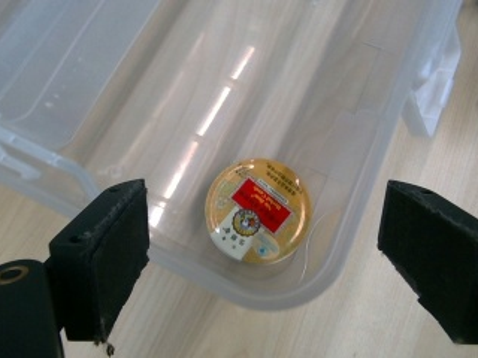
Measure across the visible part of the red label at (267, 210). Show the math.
Physical size: about 3.6 cm
Opposite edges: (240, 187), (283, 223)
Size in pixels = sqrt((283 - 240)^2 + (223 - 187)^2) = 56 px
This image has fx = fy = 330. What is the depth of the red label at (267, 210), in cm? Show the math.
Distance from the camera = focal length * physical size / size in pixels = 330 * 3.6 / 56 = 21.2 cm
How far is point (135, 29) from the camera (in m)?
0.28
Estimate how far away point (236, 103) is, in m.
0.26
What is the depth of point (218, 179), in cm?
21.9
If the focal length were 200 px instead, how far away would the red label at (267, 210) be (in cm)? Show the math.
Distance from the camera = focal length * physical size / size in pixels = 200 * 3.6 / 56 = 12.9 cm
